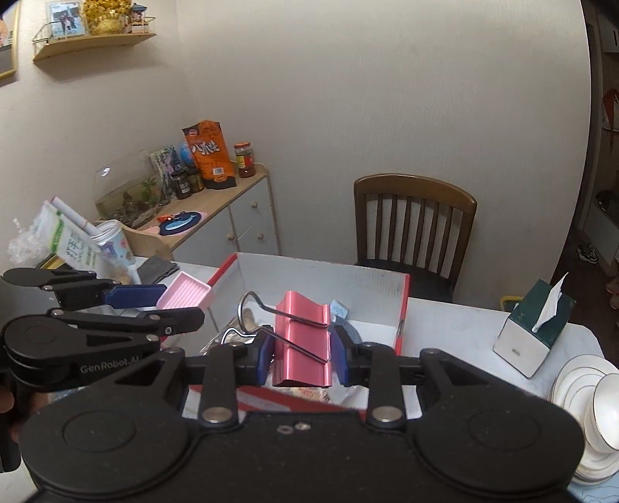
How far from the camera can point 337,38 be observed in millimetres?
746

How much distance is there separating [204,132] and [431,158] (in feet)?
2.614

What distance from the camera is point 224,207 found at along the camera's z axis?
884 mm

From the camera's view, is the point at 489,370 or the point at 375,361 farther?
the point at 489,370

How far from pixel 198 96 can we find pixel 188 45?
0.257 m

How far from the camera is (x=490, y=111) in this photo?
0.710 m

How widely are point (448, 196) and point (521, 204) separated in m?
0.329

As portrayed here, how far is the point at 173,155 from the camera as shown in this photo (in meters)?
1.004

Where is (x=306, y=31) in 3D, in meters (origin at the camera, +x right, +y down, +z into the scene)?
(0.006, -0.809, 0.756)

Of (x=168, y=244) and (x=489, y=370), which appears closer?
(x=489, y=370)

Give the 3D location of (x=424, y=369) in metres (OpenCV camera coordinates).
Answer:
(0.038, 0.034, 0.082)

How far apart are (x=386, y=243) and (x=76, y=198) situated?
44.61 inches

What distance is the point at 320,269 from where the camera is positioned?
16.81 inches

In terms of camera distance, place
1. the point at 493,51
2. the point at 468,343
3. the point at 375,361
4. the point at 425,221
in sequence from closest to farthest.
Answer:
the point at 375,361 < the point at 468,343 < the point at 493,51 < the point at 425,221

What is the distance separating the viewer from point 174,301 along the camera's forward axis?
0.709 ft

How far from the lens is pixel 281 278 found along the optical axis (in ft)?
1.518

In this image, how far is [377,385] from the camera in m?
0.070

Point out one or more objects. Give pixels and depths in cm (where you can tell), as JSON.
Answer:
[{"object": "tissue box", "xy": [536, 329], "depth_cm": 29.1}, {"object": "large pink binder clip", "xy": [303, 341], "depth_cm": 13.4}, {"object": "bowl", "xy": [588, 406]}, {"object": "tray", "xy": [186, 296], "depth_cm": 21.6}]
